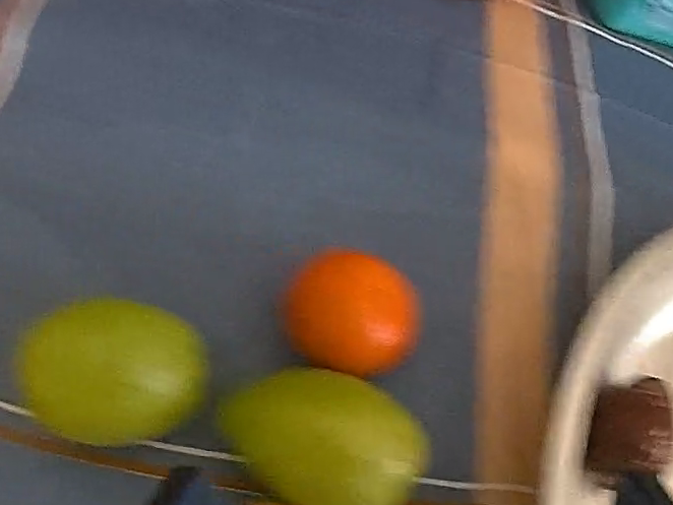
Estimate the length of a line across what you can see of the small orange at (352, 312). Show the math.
True span ≈ 3.9 cm
Edge pixels: (285, 294), (419, 330)
Apparent span = √((419 - 285)² + (330 - 294)²) = 139 px
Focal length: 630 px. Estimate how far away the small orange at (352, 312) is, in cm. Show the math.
Depth = focal length × true span / apparent span = 630 × 3.9 / 139 = 17.7 cm
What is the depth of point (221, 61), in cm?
21.1
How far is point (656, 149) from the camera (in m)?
0.254
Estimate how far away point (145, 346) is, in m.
0.146
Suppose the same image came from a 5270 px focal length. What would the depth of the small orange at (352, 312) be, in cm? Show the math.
Depth = focal length × true span / apparent span = 5270 × 3.9 / 139 = 147.9 cm
